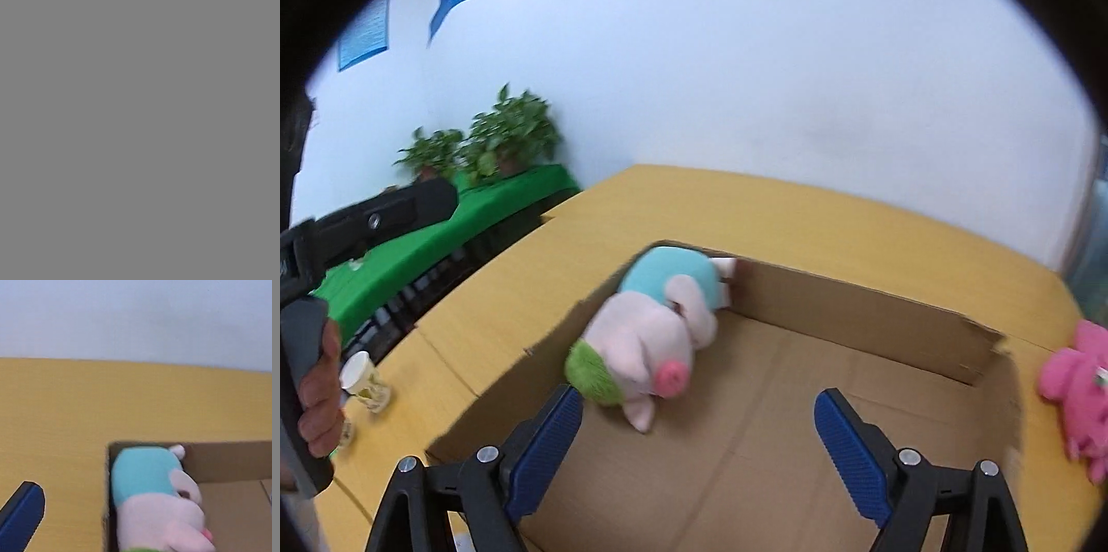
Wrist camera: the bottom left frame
### What's the depth of the table at <76, 413> in this frame?
around 0.600 m

### Find the depth of the spot at <115, 351>.
around 0.874 m

### Depth estimate for the spot at <71, 475>, please.
around 0.442 m

### Going by depth from the camera, is the spot at <76, 297> the nearer one relative to the spot at <114, 476>? Write 1 for yes and 0 for no.
0

